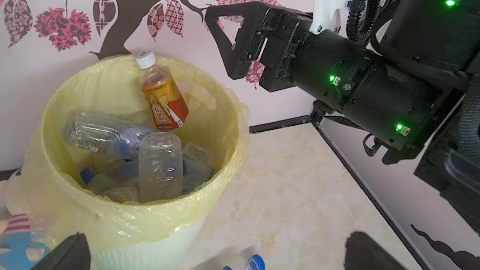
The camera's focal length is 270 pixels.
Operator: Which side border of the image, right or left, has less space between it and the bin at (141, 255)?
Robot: left
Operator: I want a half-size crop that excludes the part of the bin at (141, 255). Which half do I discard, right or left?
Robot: left
